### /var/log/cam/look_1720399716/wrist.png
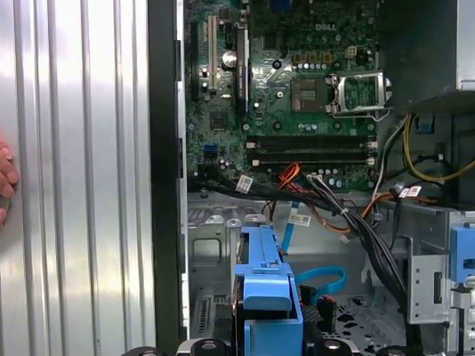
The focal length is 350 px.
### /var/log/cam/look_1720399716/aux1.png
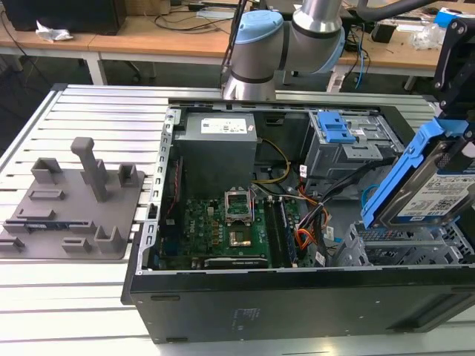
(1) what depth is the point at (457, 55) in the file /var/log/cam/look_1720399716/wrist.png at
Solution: about 30 centimeters
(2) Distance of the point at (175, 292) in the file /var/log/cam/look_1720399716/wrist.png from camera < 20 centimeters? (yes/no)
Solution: no
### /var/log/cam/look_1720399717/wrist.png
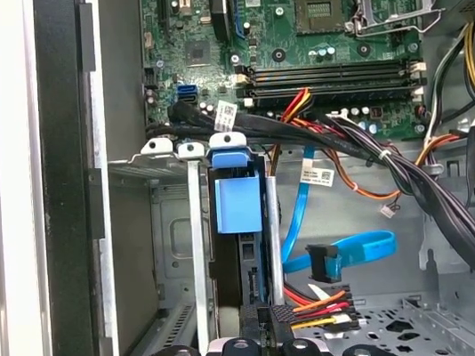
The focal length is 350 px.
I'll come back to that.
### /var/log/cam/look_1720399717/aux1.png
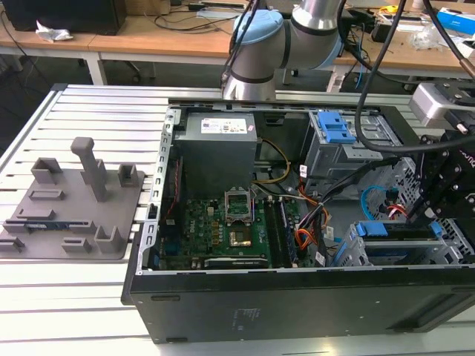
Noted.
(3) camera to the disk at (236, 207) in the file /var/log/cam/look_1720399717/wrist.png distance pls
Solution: about 17 centimeters
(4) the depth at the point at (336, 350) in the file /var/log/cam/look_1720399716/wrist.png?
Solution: about 11 centimeters
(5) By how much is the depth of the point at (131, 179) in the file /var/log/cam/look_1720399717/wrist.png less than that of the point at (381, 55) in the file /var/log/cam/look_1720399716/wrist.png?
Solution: 18 centimeters
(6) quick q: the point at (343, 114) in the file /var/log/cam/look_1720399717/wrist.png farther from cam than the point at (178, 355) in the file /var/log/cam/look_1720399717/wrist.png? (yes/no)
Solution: yes
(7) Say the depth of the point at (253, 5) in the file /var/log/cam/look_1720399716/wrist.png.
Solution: about 43 centimeters
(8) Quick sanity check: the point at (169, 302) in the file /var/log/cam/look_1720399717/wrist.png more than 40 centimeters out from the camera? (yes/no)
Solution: no
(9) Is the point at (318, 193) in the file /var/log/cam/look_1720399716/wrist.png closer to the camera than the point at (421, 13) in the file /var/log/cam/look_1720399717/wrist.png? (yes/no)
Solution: no
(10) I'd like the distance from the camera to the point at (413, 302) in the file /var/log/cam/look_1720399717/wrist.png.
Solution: about 31 centimeters
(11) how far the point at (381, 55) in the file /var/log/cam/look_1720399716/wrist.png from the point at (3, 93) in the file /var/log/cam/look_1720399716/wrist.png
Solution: about 47 centimeters
